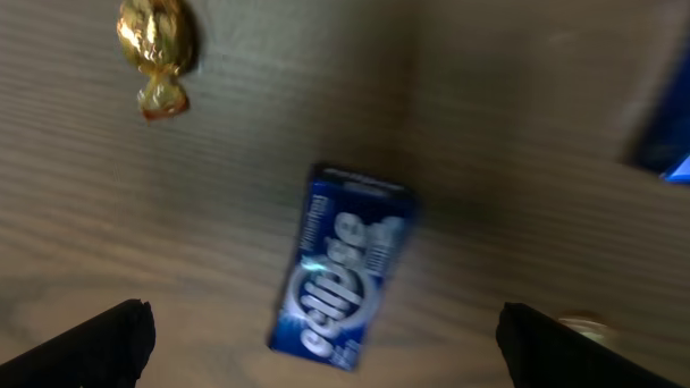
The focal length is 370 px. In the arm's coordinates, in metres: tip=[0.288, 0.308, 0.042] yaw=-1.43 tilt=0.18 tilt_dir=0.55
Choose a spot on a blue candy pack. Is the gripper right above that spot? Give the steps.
Blue candy pack: at (343, 264)
Going straight down, the gripper lands at: (339, 235)
Gap right in the picture ≈ 0.001 m
Gap up in the picture ≈ -0.012 m
Picture right, in the arm's axes = (cos(yaw), sin(yaw)) = (cos(-1.43), sin(-1.43)) = (0.140, -0.990)
Picture up, in the arm's axes = (-sin(yaw), cos(yaw)) = (0.990, 0.140)
Move = gap right · picture right + gap up · picture up = 0.001 · (0.140, -0.990) + (-0.012) · (0.990, 0.140) = (-0.012, -0.003) m
New position = tip + move = (0.288, 0.308) + (-0.012, -0.003) = (0.276, 0.305) m
Length of the move = √((-0.012)² + (-0.003)²) = 0.012 m
Lined up (within 0.02 m)? 0.012 < 0.02, so yes
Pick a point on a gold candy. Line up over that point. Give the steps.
Gold candy: at (154, 39)
Going straight down, the gripper lands at: (339, 235)
Gap right in the picture ≈ -0.061 m
Gap up in the picture ≈ 0.067 m
Picture right, in the arm's axes = (cos(yaw), sin(yaw)) = (cos(-1.43), sin(-1.43)) = (0.140, -0.990)
Picture up, in the arm's axes = (-sin(yaw), cos(yaw)) = (0.990, 0.140)
Move = gap right · picture right + gap up · picture up = -0.061 · (0.140, -0.990) + 0.067 · (0.990, 0.140) = (0.058, 0.070) m
New position = tip + move = (0.288, 0.308) + (0.058, 0.070) = (0.346, 0.378) m
Length of the move = √(0.058² + 0.070²) = 0.091 m
Lined up before moving (within 0.02 m)? 0.091 ≥ 0.02, so no
